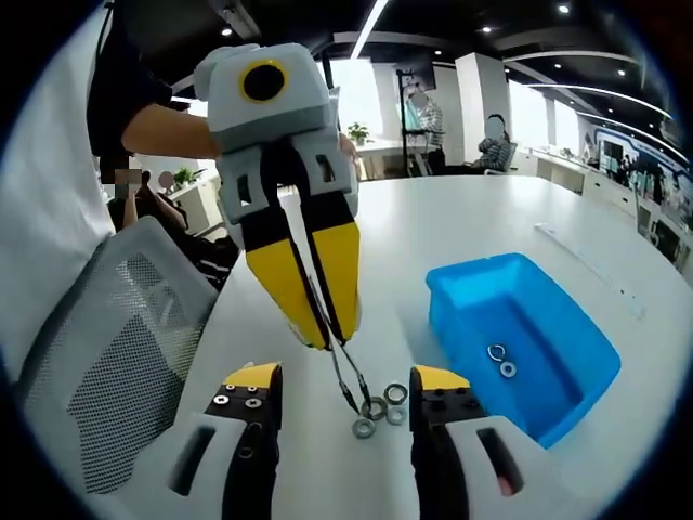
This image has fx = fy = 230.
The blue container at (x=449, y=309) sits 0.155 m from the camera.
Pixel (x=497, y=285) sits 0.203 m from the camera.
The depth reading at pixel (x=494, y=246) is 0.305 m.
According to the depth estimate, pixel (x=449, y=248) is 0.316 m from the camera.
